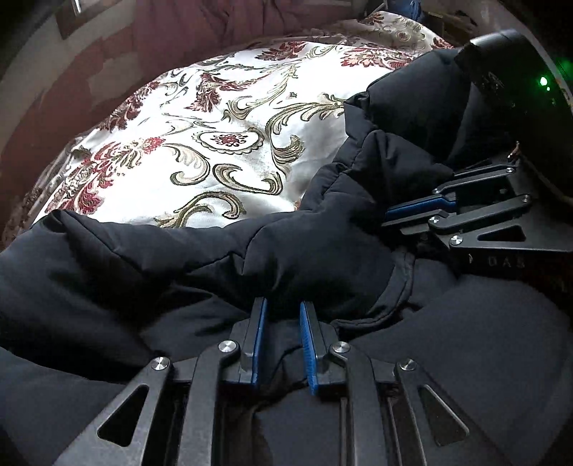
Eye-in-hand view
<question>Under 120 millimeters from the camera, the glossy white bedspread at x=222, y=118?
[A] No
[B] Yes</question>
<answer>A</answer>
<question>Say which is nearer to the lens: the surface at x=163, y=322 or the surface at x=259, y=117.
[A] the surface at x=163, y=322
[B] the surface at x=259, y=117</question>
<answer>A</answer>
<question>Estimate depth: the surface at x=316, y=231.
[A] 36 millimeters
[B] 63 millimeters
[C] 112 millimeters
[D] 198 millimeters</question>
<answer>C</answer>
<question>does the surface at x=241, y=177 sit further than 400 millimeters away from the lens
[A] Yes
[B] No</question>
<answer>B</answer>
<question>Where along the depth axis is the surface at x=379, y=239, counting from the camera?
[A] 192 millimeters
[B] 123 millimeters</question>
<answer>B</answer>
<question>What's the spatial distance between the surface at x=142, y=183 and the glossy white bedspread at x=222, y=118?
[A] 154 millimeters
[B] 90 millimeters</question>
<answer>A</answer>
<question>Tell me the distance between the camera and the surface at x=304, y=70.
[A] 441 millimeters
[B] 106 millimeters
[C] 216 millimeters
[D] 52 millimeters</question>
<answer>C</answer>
